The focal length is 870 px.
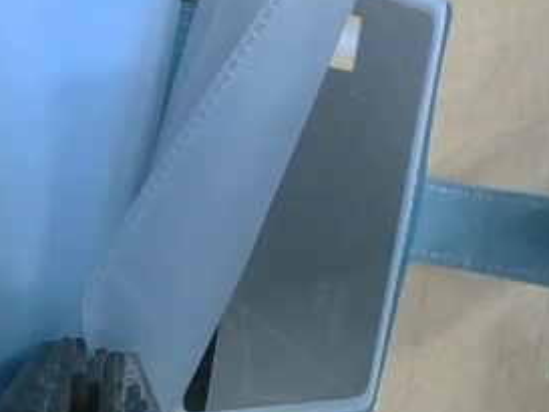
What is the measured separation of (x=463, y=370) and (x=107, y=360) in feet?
0.502

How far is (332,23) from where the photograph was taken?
0.164 meters

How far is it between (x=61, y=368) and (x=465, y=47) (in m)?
0.151

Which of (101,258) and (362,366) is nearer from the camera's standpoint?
(101,258)

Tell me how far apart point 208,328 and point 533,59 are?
0.143 m

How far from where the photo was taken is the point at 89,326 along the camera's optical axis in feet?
0.463

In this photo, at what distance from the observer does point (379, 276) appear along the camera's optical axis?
19.6cm

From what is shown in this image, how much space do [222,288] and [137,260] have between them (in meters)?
0.021

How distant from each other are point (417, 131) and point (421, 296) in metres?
0.058

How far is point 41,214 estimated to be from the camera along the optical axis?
0.427ft

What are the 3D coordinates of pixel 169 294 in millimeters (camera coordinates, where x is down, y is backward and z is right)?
(15, -150, -19)

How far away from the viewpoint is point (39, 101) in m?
0.126

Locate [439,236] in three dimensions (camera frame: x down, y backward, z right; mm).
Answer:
(7, -207, 36)

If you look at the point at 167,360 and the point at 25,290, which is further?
the point at 167,360

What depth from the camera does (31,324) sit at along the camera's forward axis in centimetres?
13.2

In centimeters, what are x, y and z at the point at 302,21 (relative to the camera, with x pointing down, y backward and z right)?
(-3.3, -15.7, 0.4)

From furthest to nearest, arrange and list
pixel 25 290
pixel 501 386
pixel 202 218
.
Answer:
1. pixel 501 386
2. pixel 202 218
3. pixel 25 290

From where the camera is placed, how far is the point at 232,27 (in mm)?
150

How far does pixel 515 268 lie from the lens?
0.205 meters

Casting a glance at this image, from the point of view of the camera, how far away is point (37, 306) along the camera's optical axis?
0.133m

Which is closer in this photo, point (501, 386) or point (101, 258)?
point (101, 258)

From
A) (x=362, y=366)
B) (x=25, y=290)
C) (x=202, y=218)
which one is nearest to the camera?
(x=25, y=290)
